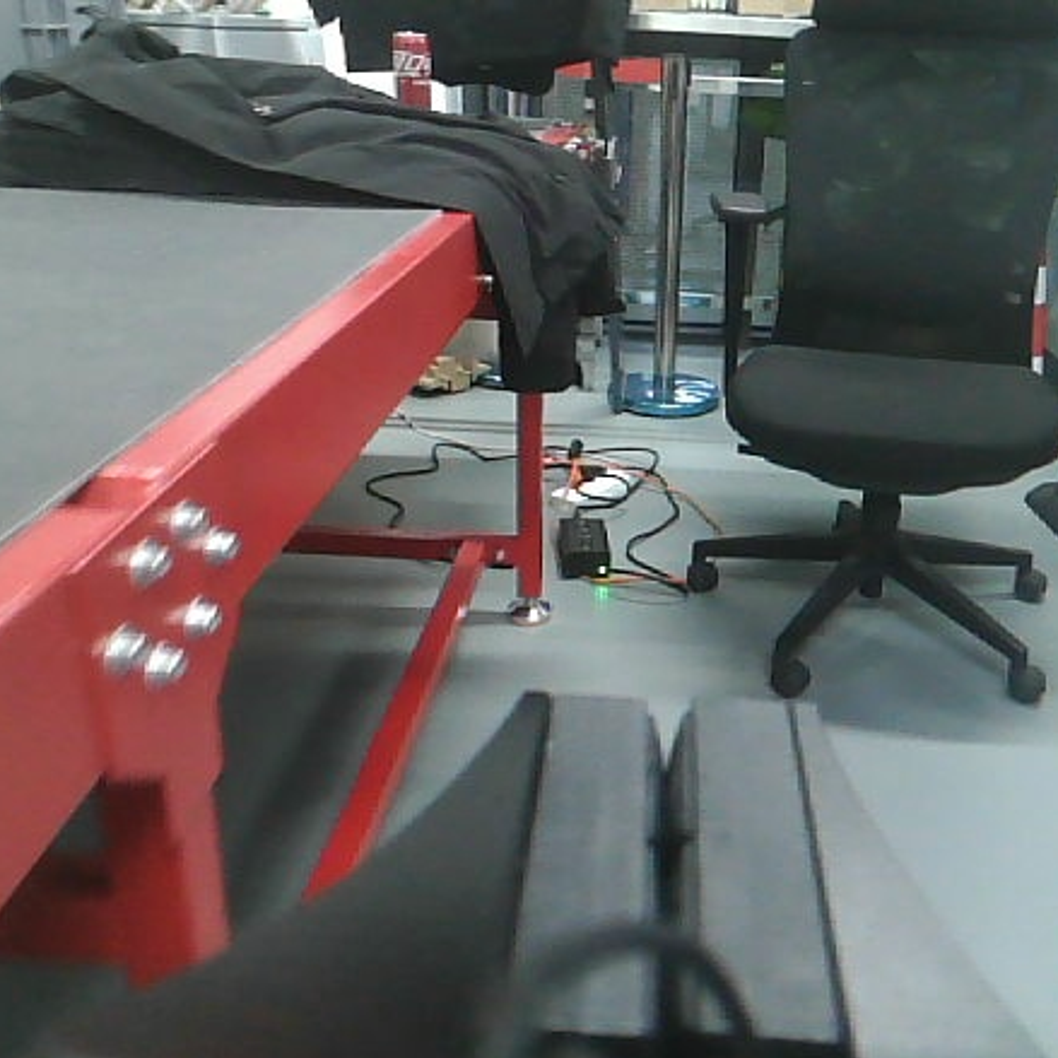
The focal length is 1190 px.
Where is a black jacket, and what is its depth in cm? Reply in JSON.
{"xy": [328, 133], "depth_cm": 132.8}
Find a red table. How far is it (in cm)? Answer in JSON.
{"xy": [237, 456], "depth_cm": 63.3}
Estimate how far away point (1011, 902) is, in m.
1.443
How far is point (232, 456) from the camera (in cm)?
62.8
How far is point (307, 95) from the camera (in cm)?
140.8
